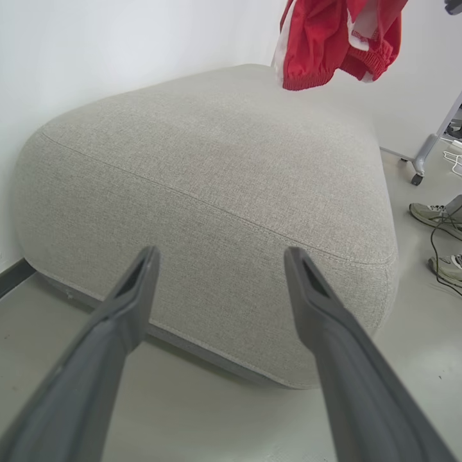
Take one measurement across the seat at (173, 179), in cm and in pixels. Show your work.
Actual size ≈ 51.3 cm
Edges: (49, 121), (397, 284)
Size in pixels = √((397 - 49)² + (284 - 121)²) = 384 px
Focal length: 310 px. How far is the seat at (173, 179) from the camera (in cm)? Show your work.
Distance = focal length · actual size / size in pixels = 310 · 51.3 / 384 = 41.4 cm
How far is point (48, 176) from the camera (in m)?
0.396
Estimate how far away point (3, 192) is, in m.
0.466
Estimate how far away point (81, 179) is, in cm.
38.7
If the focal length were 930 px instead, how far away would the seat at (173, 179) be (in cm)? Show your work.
Distance = focal length · actual size / size in pixels = 930 · 51.3 / 384 = 124.2 cm
